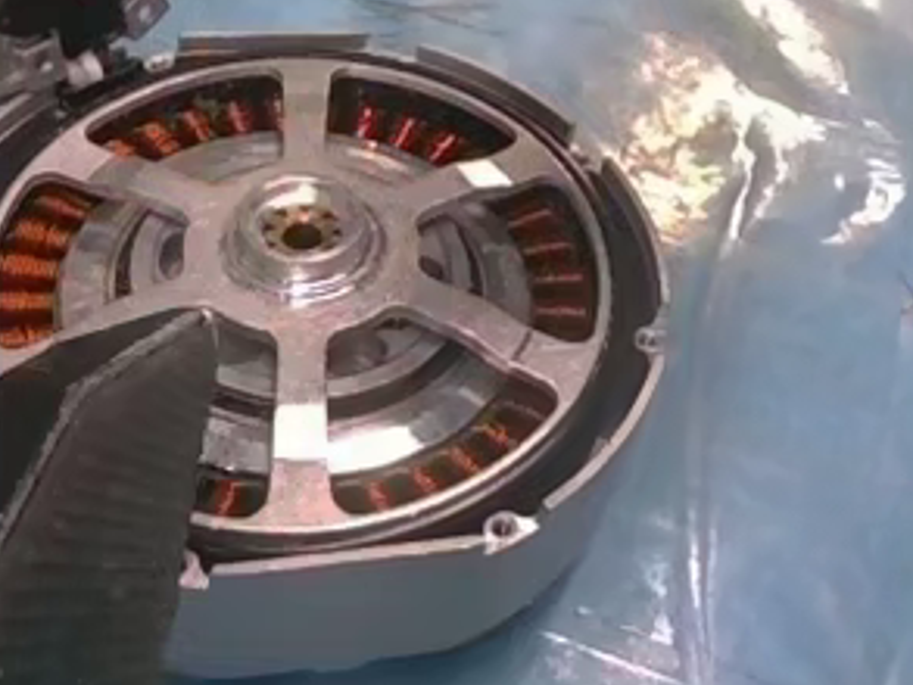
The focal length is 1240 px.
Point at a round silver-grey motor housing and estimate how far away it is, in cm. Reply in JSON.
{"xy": [406, 583], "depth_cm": 13.2}
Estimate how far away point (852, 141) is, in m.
0.238
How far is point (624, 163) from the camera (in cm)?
22.6
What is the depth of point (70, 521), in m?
0.075
